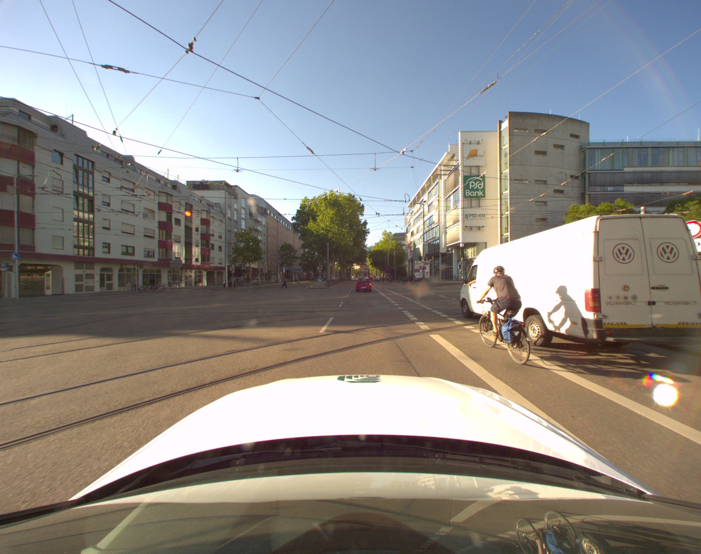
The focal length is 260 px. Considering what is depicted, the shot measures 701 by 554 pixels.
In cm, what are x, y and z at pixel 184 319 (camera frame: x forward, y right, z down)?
(977, -636, 162)

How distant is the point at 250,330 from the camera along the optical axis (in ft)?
25.3

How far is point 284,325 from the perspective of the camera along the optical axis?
8.43 meters

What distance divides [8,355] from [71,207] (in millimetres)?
31948

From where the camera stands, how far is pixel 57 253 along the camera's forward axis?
2563cm

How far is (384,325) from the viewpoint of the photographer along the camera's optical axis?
8505 mm

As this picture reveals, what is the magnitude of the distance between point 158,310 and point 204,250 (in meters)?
41.8

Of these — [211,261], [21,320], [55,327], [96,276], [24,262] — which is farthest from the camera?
[211,261]

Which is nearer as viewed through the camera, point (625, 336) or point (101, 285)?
point (625, 336)

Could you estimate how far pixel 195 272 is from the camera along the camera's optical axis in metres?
48.1

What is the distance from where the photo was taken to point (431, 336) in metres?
6.77

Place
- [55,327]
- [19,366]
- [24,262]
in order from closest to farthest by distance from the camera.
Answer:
[19,366], [55,327], [24,262]

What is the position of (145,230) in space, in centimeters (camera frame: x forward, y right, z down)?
(3649, -2924, -623)

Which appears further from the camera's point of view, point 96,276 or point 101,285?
point 101,285

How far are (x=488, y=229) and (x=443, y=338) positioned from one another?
42.7 m

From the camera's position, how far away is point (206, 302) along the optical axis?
17.1 metres

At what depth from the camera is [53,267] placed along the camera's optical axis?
2604 cm

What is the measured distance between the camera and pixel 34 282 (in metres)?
25.7

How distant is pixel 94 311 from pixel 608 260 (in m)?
18.6

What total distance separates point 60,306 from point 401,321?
755 inches

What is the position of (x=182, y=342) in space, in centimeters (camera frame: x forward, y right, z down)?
(627, -414, 159)

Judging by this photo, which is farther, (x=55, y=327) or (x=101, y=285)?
(x=101, y=285)

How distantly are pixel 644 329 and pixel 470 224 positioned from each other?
42.3 m
